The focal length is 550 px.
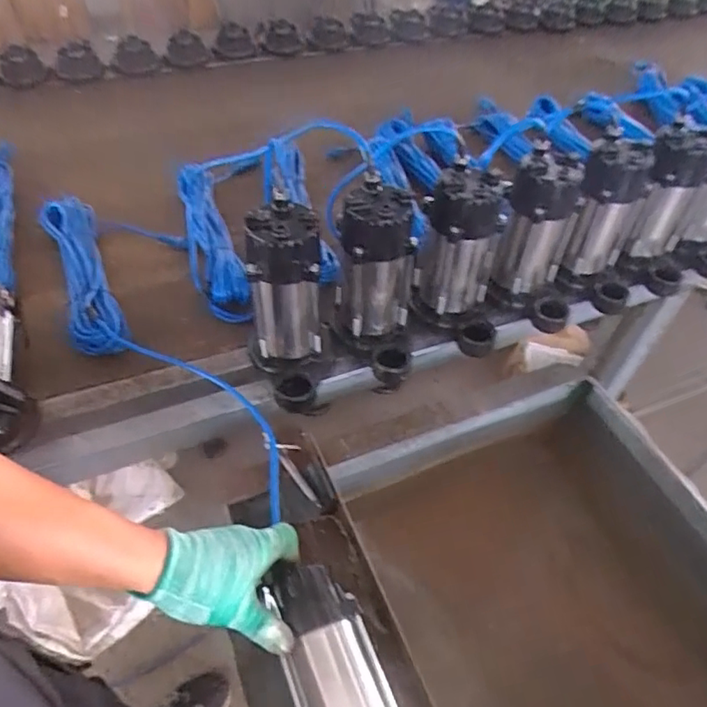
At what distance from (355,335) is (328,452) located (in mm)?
172

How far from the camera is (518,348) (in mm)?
1690

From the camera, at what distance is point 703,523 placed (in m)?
0.69

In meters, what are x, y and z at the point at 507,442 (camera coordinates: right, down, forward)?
(0.303, 0.175, 1.075)

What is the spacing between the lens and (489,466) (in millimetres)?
1092

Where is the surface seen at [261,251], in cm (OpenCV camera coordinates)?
(-10.5, -11.7, 62.7)

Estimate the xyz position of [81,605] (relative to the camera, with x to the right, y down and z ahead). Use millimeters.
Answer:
(-557, 516, 1121)

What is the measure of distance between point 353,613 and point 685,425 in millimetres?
1736

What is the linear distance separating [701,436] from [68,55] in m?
2.12

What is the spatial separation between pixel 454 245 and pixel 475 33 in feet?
3.78

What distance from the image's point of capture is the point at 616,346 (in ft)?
3.70

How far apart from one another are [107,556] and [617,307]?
2.505ft

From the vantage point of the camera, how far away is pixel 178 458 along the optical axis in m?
1.48

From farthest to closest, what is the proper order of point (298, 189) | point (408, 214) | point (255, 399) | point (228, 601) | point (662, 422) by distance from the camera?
1. point (662, 422)
2. point (298, 189)
3. point (255, 399)
4. point (408, 214)
5. point (228, 601)

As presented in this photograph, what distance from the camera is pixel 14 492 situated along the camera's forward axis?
1.258 ft

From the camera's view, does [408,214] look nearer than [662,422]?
Yes

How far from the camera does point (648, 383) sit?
1.56 m

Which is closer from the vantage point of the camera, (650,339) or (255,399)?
(255,399)

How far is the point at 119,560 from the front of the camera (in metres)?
0.41

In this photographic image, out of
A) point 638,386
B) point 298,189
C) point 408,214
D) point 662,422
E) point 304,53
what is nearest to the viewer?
point 408,214

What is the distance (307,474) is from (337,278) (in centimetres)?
36.7

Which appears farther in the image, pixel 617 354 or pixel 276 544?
pixel 617 354

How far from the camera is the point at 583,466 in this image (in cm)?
100.1
